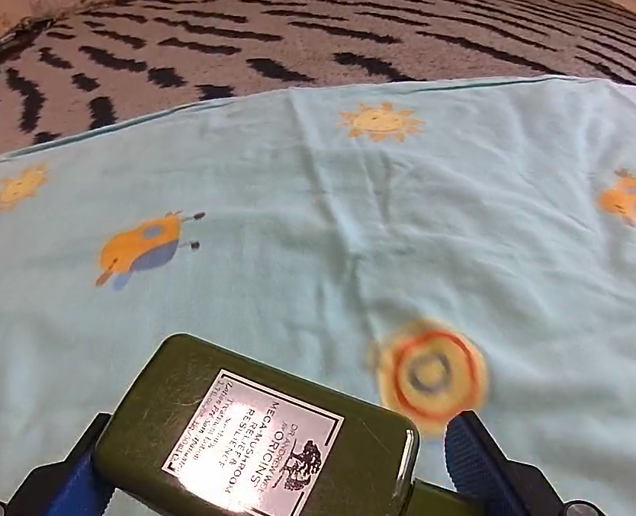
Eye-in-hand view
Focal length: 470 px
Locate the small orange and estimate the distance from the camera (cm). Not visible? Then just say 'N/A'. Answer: N/A
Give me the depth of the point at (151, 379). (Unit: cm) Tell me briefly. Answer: From the viewpoint of this photo, the point at (151, 379) is 9.7 centimetres away.
